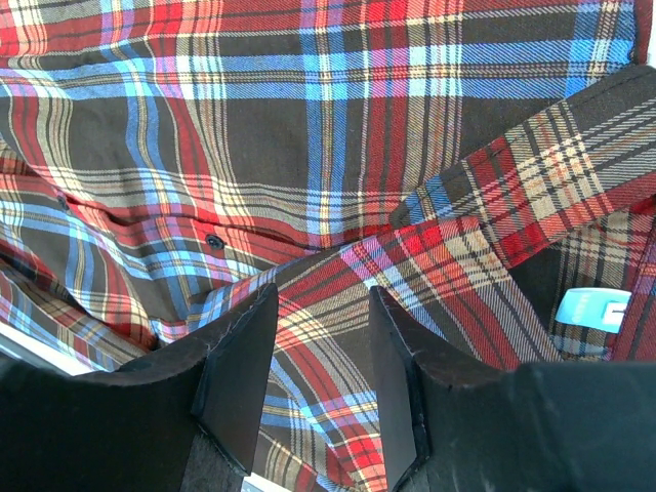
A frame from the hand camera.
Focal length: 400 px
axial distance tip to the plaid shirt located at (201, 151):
10.1cm.
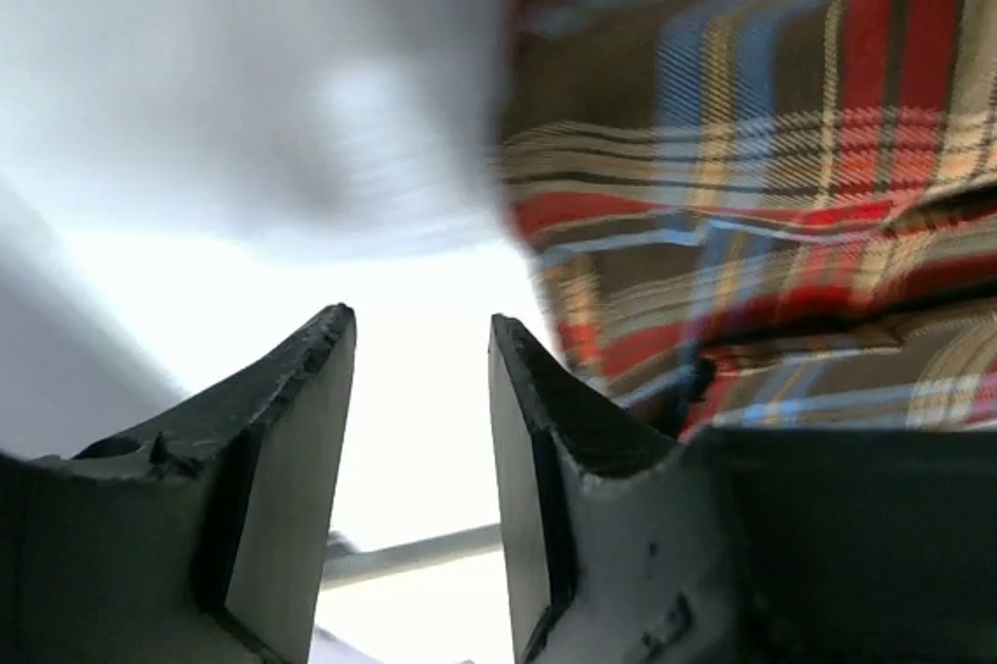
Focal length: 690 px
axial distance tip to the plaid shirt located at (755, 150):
2.7cm.
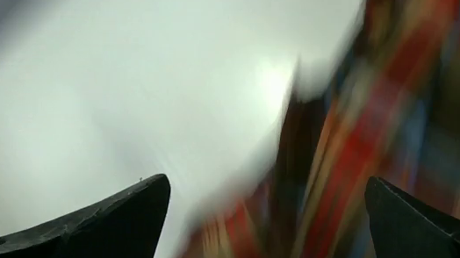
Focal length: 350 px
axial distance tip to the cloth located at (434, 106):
12.4cm.
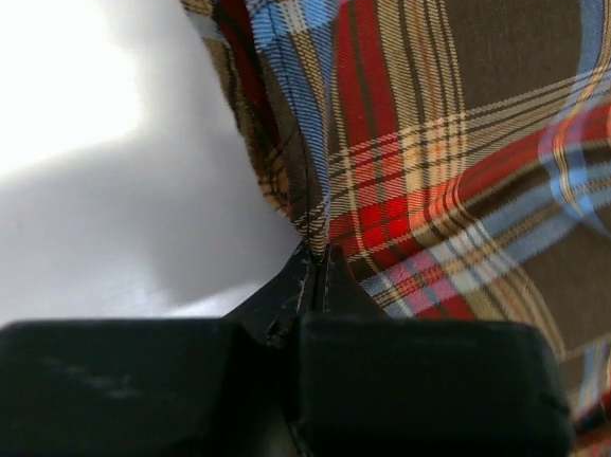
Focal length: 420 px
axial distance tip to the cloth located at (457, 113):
4.1cm.
